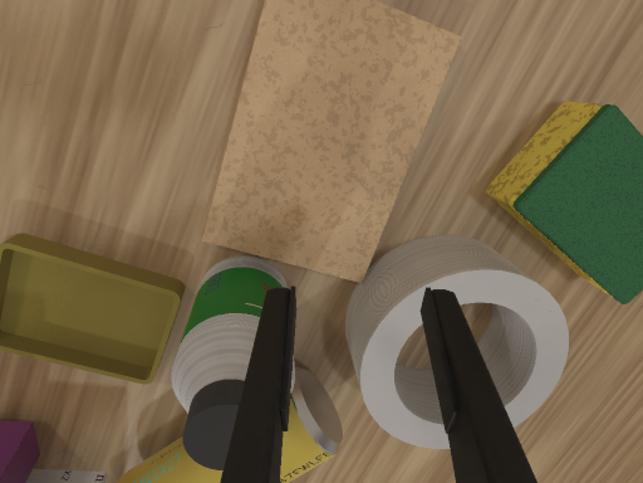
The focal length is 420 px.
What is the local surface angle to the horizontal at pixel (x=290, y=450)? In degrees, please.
13
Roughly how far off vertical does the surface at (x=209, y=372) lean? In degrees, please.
31
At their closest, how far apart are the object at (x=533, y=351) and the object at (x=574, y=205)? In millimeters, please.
20
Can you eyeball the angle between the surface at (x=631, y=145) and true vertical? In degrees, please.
90
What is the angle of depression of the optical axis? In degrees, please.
68
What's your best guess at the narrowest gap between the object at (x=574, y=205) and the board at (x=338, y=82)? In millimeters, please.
49
